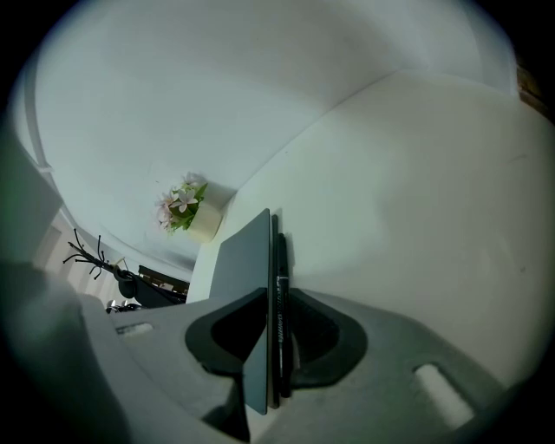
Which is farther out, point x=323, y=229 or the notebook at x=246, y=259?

notebook at x=246, y=259

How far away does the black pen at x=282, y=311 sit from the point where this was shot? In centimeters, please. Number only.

10.4

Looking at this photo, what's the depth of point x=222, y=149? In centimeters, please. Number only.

31.3

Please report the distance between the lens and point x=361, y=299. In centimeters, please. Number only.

7.2

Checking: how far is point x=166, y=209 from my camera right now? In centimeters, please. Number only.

29.9

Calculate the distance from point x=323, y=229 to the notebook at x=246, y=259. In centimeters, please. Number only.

9.5

